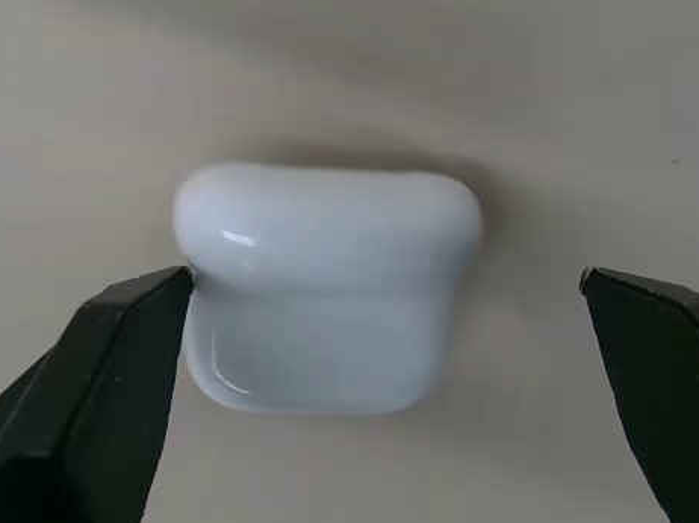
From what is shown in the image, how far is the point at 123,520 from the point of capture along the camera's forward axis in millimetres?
71

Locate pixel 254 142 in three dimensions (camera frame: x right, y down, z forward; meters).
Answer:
(-0.017, -0.021, 0.107)

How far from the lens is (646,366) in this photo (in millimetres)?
84

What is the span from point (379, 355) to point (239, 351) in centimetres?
2.4

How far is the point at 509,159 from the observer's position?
0.11 m

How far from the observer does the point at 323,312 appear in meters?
0.10

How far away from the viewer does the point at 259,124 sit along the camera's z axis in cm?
10.6

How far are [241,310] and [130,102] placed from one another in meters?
0.04

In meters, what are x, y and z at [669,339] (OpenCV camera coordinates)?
(0.042, 0.010, 0.079)

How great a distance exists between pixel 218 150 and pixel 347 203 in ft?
0.09

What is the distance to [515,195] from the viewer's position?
0.375 feet

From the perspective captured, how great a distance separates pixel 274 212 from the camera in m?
0.09

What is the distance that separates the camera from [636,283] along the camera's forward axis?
89mm

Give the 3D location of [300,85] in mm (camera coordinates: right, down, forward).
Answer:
(-9, -31, 106)

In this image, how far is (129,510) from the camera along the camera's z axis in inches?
2.84

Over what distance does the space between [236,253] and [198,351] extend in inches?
0.79

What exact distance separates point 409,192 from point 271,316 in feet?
0.10

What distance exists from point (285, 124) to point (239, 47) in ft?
0.05
